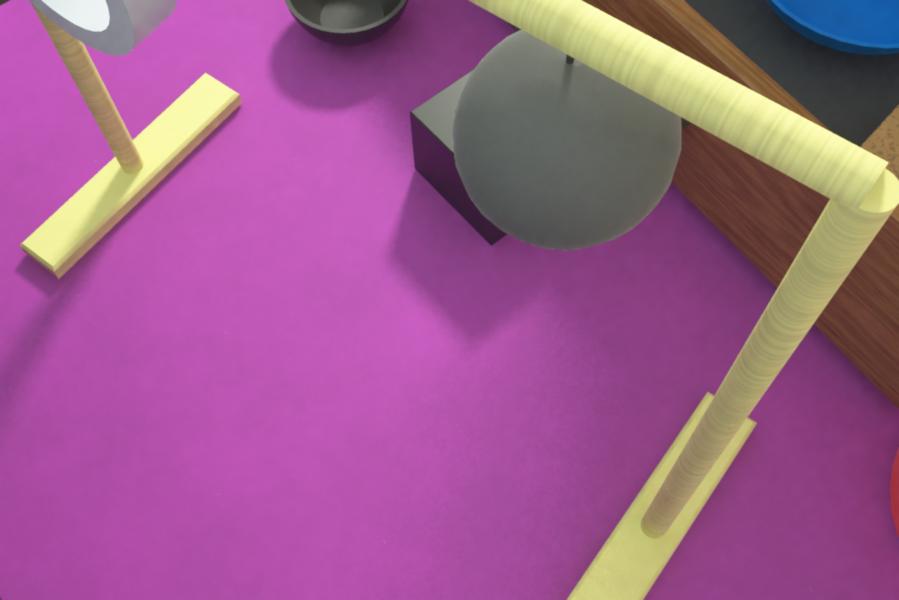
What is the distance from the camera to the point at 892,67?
62.5 cm

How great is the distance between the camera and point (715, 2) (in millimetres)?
653

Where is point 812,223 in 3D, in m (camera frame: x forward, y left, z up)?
(0.498, -0.182, 0.039)

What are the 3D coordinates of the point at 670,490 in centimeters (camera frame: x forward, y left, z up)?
(43.4, -9.6, -8.3)

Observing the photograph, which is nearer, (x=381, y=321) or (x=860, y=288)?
(x=860, y=288)

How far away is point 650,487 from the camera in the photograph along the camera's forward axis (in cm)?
51.1

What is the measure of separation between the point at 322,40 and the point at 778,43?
0.293 metres

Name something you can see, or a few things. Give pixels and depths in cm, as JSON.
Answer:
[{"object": "ball", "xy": [560, 147], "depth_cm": 26.1}]

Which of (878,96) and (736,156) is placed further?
(878,96)

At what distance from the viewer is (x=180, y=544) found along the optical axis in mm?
515

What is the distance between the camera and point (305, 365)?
0.559 metres

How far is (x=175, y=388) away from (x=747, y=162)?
332mm

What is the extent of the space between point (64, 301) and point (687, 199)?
375 millimetres

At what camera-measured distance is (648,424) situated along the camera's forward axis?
539mm

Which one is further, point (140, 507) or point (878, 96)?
point (878, 96)

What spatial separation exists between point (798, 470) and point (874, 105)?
23.9cm

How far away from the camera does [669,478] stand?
1.407 ft

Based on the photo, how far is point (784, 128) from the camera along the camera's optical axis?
0.751 feet
